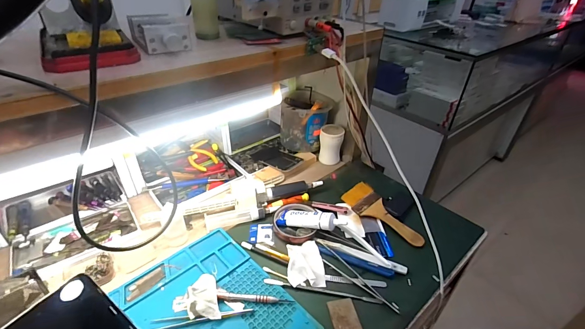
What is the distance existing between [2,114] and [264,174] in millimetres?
434

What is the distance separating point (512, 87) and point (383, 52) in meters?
0.691

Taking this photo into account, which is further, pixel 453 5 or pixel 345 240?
pixel 453 5

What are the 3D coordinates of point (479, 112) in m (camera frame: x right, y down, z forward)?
(0.790, -0.219, 1.274)

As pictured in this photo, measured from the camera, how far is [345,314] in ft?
1.362

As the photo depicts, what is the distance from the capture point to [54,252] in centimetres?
48.4

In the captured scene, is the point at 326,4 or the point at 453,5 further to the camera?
the point at 453,5

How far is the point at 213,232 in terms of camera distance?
524 mm

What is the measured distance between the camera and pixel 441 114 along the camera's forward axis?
3.746 feet

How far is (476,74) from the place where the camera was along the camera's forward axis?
1105 millimetres

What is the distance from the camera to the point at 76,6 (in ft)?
1.172

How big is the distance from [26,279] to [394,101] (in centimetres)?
127.1

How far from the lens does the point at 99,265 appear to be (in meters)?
0.457

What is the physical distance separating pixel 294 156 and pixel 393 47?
1.433m

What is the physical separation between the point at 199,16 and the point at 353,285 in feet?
1.491

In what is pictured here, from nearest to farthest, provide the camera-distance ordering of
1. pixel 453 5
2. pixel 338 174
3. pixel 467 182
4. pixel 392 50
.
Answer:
pixel 338 174
pixel 453 5
pixel 392 50
pixel 467 182

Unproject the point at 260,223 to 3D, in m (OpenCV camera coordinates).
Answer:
(-0.059, 0.108, 0.554)

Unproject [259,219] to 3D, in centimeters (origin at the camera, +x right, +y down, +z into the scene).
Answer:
(-6.1, 10.1, 55.4)

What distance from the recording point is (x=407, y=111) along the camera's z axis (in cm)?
125.3

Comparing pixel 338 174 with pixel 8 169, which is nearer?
pixel 8 169

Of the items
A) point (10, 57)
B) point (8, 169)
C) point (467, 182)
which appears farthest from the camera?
point (467, 182)

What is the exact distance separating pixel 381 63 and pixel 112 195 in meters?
1.198

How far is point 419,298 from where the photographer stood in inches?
17.17
